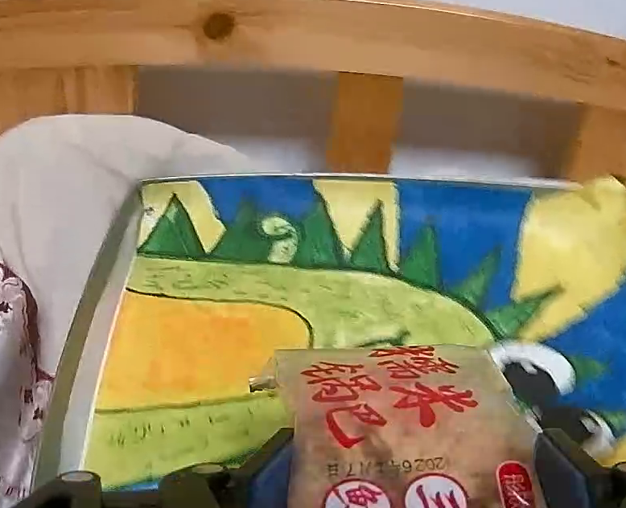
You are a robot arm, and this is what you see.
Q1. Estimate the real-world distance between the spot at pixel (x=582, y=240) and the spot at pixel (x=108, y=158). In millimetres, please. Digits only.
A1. 326

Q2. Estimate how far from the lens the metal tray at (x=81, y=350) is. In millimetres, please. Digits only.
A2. 292

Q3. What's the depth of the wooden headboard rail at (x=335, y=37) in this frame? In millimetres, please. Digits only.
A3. 381

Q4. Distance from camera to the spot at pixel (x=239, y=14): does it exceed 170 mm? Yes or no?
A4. Yes

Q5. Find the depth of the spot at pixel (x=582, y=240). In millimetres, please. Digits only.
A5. 382

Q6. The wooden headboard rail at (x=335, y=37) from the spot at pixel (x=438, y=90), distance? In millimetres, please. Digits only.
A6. 87

